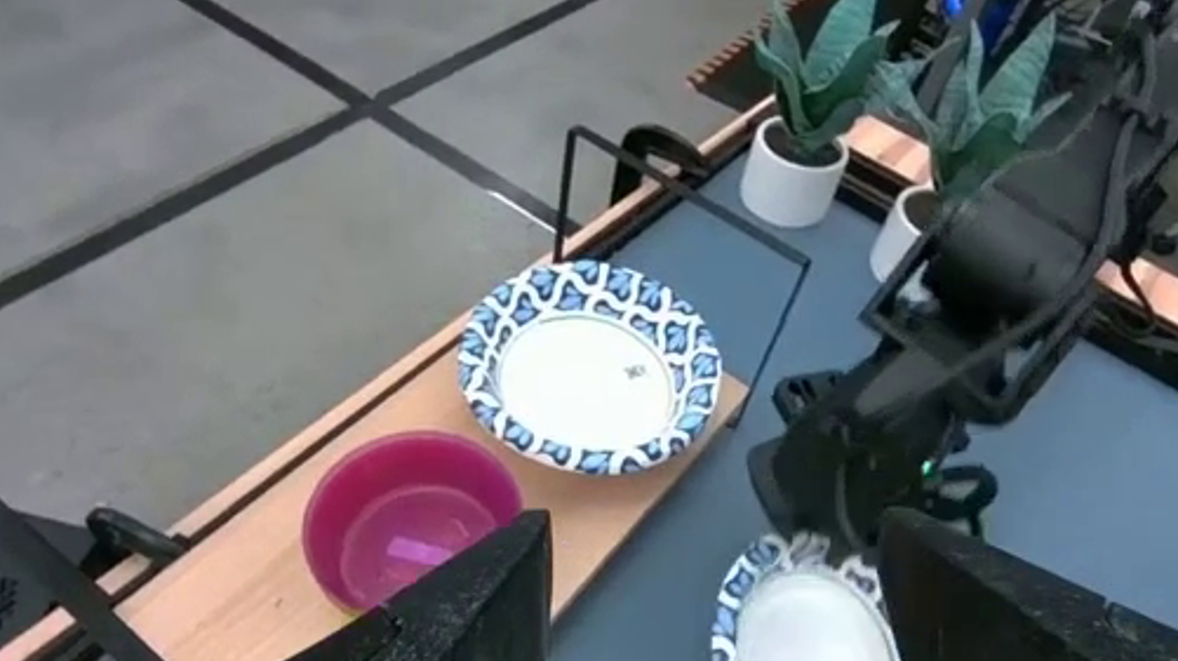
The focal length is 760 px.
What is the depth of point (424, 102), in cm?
210.5
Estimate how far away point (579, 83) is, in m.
2.29
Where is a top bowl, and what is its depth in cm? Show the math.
Position in the image: (586, 346)
Endpoints: (463, 333), (715, 401)
Apparent size = √((715 − 463)² + (401 − 333)²) = 261 px
Real size ≈ 18.3 cm
Depth = focal length × real size ÷ apparent size = 760 × 18.3 ÷ 261 = 53.3 cm
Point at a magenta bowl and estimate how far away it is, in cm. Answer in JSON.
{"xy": [419, 495], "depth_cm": 46.3}
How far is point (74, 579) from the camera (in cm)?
30.6
